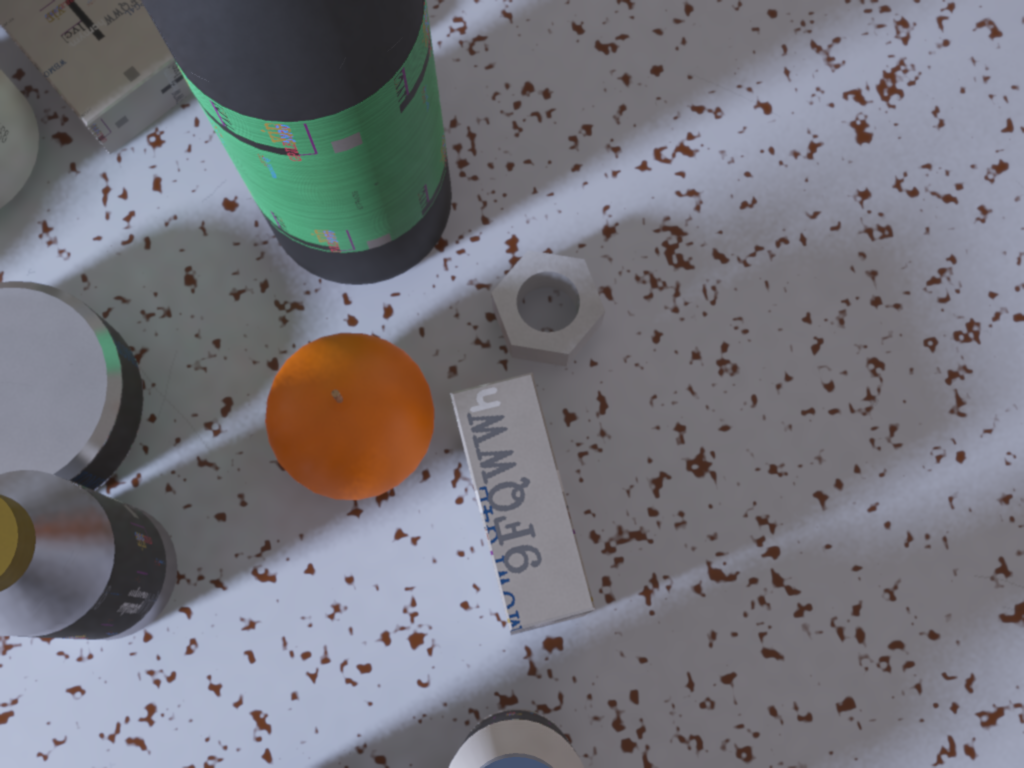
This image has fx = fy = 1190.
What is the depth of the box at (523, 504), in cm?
39.3
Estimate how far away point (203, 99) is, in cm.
34.4
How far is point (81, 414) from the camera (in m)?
0.434
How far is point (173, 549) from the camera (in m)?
0.455
